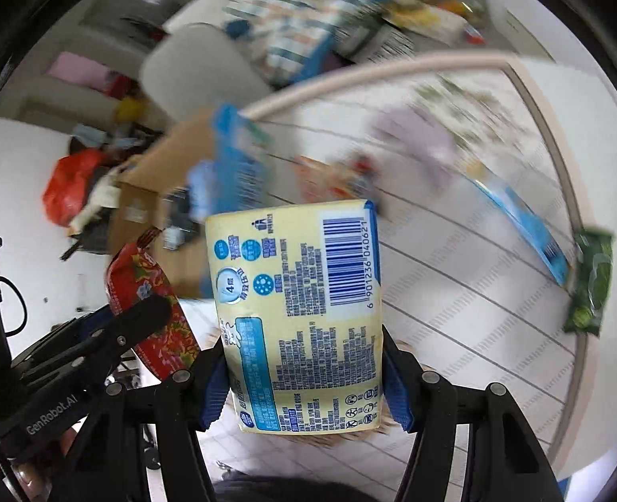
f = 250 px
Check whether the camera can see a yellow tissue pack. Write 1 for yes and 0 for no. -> 1
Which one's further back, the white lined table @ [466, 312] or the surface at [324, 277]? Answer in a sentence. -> Of the white lined table @ [466, 312] and the surface at [324, 277], the one farther from the camera is the white lined table @ [466, 312].
